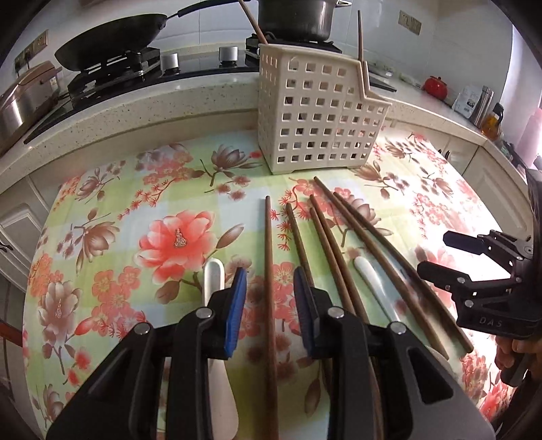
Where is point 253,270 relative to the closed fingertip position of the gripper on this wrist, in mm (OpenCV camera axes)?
(-14, 4, 37)

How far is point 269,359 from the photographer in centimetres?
12.3

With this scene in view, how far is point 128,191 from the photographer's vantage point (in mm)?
216

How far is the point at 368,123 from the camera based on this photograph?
210mm

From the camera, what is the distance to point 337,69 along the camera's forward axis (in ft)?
0.493

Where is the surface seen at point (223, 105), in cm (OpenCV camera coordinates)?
(-5.8, -14.6, 22.7)

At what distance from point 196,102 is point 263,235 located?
181mm

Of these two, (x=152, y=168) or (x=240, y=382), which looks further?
(x=152, y=168)

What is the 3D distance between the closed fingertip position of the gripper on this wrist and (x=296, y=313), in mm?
43

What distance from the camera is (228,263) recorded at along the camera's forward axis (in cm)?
17.0

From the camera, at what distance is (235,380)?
112mm

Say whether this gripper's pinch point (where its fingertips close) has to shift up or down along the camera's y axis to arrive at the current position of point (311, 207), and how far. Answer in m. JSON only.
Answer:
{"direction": "up", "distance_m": 0.050}

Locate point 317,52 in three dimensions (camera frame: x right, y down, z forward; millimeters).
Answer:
(41, -148, 133)

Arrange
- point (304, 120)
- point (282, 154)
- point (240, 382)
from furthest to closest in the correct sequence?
point (282, 154) → point (304, 120) → point (240, 382)

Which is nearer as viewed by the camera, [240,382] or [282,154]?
[240,382]

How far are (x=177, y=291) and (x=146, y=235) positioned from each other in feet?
0.230

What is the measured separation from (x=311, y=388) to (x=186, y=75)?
392mm

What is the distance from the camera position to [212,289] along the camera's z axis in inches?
5.80

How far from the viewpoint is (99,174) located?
9.08 inches

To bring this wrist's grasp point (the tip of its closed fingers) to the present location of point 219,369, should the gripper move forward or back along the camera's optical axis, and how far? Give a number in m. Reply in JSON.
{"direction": "back", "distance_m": 0.021}

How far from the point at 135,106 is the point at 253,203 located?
0.193 metres

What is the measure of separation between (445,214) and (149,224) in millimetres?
390

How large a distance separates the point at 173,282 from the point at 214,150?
0.190 m

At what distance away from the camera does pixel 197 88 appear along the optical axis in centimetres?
19.9

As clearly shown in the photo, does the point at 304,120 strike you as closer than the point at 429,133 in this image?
Yes

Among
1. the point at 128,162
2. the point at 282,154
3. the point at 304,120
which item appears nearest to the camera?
the point at 304,120

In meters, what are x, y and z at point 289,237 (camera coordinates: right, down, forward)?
(0.018, 0.013, 0.192)
